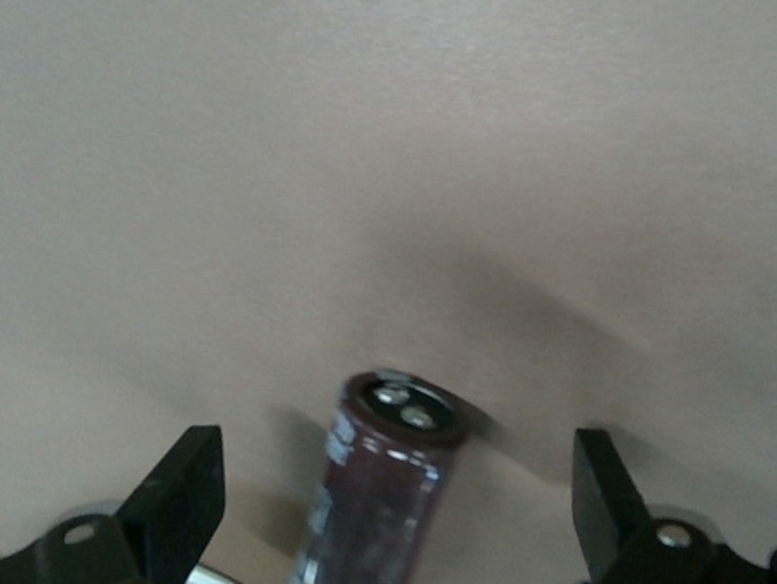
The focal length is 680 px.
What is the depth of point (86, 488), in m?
0.188
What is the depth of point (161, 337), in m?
0.176
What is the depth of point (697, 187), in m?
0.142
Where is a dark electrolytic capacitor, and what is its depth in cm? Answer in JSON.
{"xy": [396, 434], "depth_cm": 13.9}
